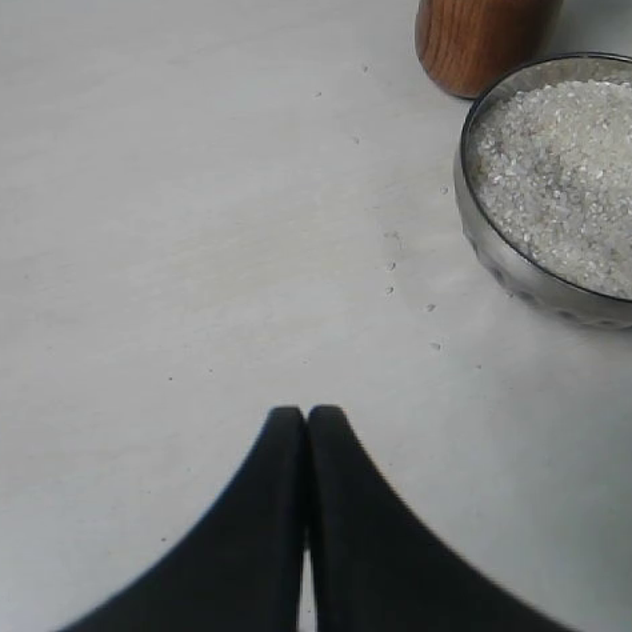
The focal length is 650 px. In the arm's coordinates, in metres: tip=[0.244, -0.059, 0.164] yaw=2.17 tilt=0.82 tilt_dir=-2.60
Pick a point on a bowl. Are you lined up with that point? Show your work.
Bowl: pixel (586, 306)
Spot straight below the gripper: (273, 543)
Offset right in the picture ≈ 0.125 m
Offset up in the picture ≈ 0.089 m
Picture right, in the arm's axes = (cos(yaw), sin(yaw)) = (cos(2.17), sin(2.17)) = (-0.564, 0.826)
Picture up, in the arm's axes = (-sin(yaw), cos(yaw)) = (-0.826, -0.564)
Move = offset right × picture right + offset up × picture up = 0.125 × (-0.564, 0.826) + 0.089 × (-0.826, -0.564) = (-0.144, 0.053) m
Target = tip + move = (0.244, -0.059) + (-0.144, 0.053) = (0.100, -0.006) m
Length of the move = √((-0.144)² + 0.053²) = 0.153 m
Lined up (within 0.02 m)? 0.153 ≥ 0.02, so no
